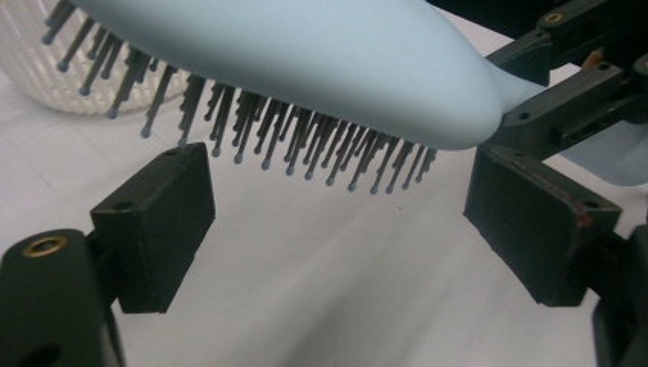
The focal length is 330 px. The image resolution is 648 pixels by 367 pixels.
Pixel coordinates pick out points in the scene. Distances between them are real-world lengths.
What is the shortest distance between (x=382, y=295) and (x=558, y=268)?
0.345 feet

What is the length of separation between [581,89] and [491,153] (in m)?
0.03

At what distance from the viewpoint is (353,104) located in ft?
0.22

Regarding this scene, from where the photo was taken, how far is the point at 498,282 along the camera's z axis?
0.607ft

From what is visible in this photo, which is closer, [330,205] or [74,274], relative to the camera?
[74,274]

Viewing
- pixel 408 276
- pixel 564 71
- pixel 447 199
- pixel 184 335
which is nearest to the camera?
pixel 184 335

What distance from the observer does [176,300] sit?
14.9 centimetres

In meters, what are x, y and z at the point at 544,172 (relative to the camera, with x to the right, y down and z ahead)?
(0.054, -0.003, 0.081)

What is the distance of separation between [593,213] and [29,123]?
0.27m

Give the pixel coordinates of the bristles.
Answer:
[306,144]

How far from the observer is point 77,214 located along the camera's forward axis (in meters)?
0.17

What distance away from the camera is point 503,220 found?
0.292 feet

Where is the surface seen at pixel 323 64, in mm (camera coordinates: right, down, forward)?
(0, -22, 62)

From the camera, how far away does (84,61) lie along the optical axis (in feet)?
0.60

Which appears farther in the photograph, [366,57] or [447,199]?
[447,199]

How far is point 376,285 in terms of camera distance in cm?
17.1

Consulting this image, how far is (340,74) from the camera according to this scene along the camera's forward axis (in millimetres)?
64

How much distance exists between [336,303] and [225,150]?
11.8 centimetres
